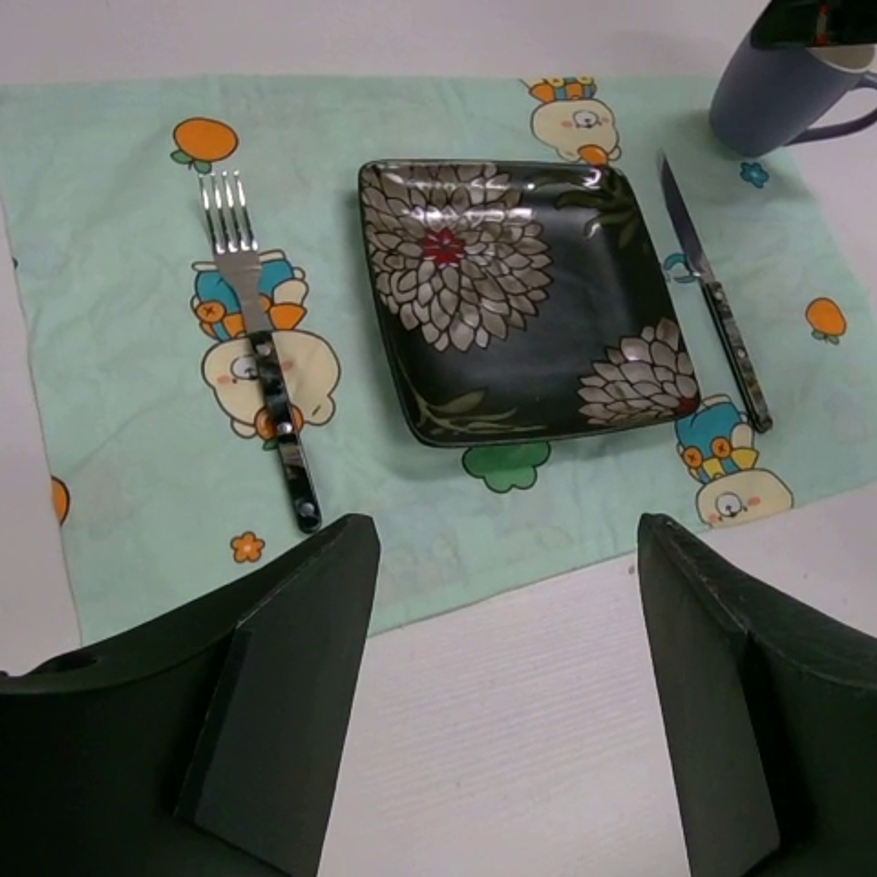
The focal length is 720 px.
[request] Test item: indicate whether the cartoon-print placemat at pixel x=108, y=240 is located left or right of the gripper.
[reply] left
[request] does the fork fall within 10 cm of gripper tips
[reply] no
[request] Robot, is the knife under 60 cm from your finger tips?
[reply] yes
[request] Determine the axial distance between the fingertips and the cartoon-print placemat.
[reply] 25.5 cm
